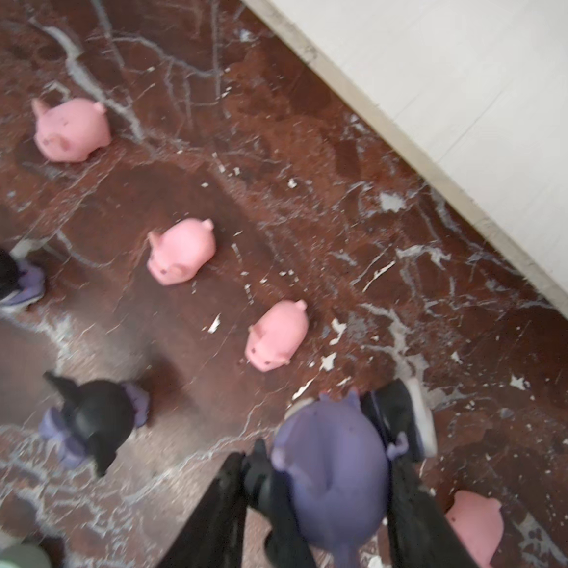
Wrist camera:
> Moving sideways, through which edge could the dark figurine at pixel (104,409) leave the frame after the shorter trip: right or left?
left
> If the wrist rolled 180 degrees so the camera is upside down, would the pig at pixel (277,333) show up to the right or left of the dark figurine?
left
